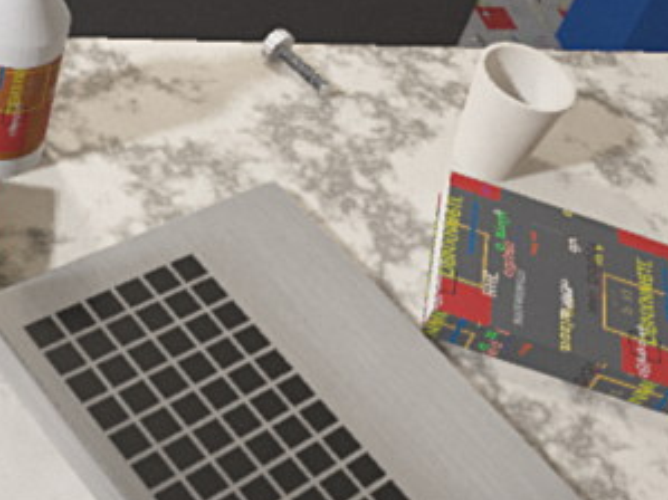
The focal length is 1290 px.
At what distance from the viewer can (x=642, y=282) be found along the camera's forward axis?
823 millimetres

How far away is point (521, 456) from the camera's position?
0.712 metres

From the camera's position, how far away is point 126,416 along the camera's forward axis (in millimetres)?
650

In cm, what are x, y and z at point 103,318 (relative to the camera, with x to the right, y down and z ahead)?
(-12.1, 3.6, 68.7)

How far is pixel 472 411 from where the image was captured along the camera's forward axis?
72.2cm

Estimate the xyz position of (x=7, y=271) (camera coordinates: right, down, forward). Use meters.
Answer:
(-0.177, 0.011, 0.705)

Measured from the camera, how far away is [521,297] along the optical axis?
78.0cm

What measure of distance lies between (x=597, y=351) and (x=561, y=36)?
80.97 inches

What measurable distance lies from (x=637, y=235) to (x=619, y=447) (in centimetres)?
16.2

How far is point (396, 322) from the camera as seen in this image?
2.461ft

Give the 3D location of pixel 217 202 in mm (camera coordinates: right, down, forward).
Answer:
(-69, -29, 773)

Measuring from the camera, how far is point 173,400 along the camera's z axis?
0.667 meters

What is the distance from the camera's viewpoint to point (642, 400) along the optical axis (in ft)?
2.552

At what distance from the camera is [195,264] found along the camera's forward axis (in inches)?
28.81
